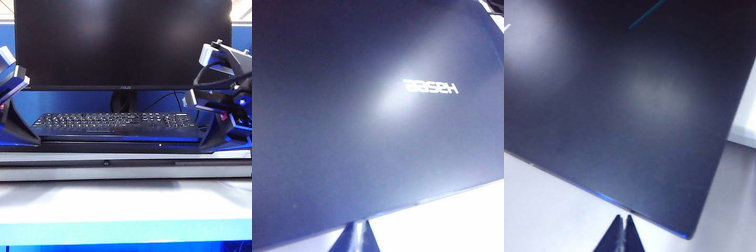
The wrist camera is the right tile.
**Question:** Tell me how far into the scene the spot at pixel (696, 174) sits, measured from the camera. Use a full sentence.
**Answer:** Seen from the camera, the spot at pixel (696, 174) lies at a depth of 3.6 inches.

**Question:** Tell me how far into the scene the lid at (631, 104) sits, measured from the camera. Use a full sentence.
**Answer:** Seen from the camera, the lid at (631, 104) lies at a depth of 4.5 inches.

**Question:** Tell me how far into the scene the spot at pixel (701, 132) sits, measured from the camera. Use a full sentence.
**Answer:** Seen from the camera, the spot at pixel (701, 132) lies at a depth of 3.9 inches.

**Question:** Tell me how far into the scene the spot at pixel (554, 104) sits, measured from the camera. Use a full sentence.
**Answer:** Seen from the camera, the spot at pixel (554, 104) lies at a depth of 4.9 inches.

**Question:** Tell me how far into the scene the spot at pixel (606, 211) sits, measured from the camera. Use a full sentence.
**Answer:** Seen from the camera, the spot at pixel (606, 211) lies at a depth of 6.5 inches.

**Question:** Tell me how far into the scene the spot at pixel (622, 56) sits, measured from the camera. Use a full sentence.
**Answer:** Seen from the camera, the spot at pixel (622, 56) lies at a depth of 5.2 inches.

